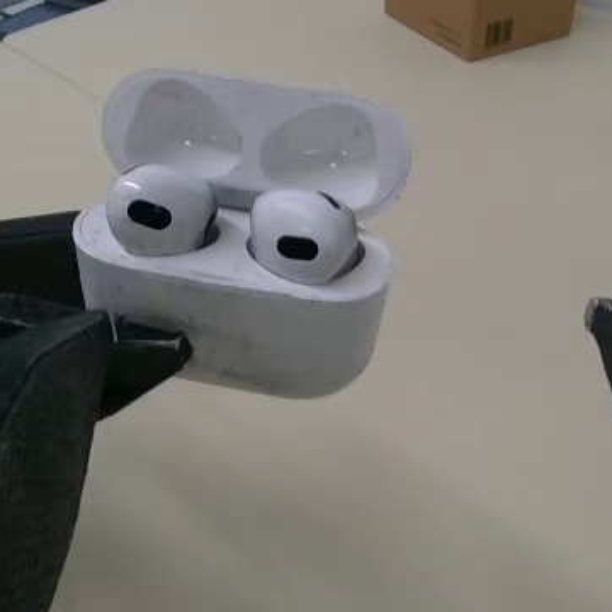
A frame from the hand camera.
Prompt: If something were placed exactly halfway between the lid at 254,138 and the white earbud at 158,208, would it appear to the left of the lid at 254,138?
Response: yes

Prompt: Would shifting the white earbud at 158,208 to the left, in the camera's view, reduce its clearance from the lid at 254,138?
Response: no

